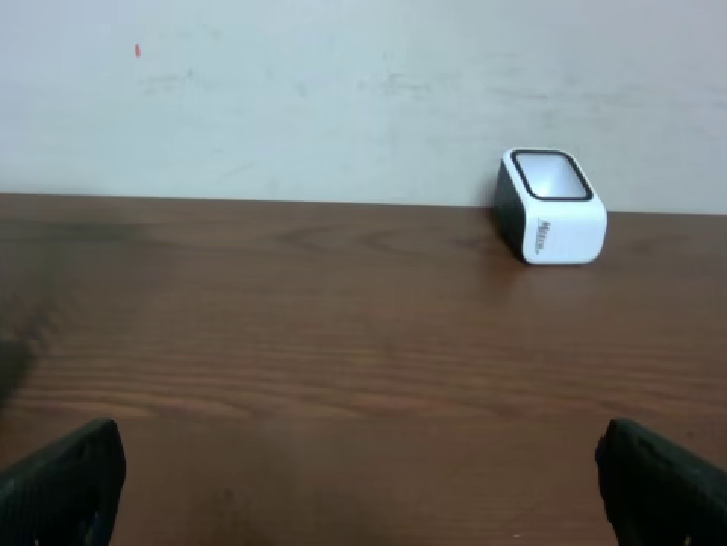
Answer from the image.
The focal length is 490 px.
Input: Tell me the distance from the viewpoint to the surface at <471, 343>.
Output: approximately 15.7in
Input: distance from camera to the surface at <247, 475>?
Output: approximately 11.1in
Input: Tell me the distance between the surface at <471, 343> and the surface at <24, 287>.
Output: approximately 15.3in
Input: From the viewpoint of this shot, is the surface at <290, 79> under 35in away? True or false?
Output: true
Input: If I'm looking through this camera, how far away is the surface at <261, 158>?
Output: approximately 23.3in
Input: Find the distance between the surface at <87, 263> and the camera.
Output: approximately 18.4in
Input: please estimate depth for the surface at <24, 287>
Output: approximately 16.8in
